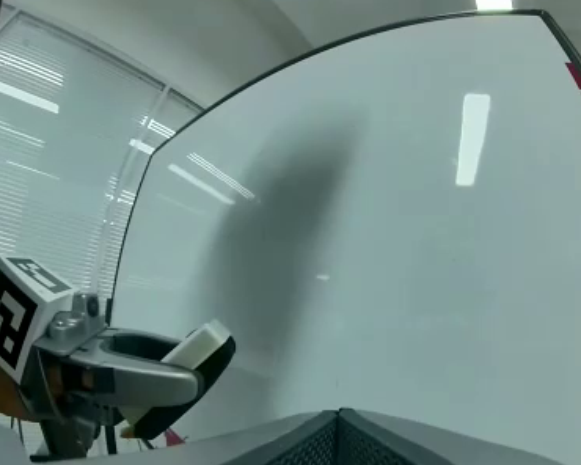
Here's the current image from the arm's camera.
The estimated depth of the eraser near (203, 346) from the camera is 17.6 centimeters.
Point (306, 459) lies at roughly 6.1 centimeters from the camera.
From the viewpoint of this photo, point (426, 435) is 5.2 centimeters away.
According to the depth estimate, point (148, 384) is 14.9 centimeters from the camera.
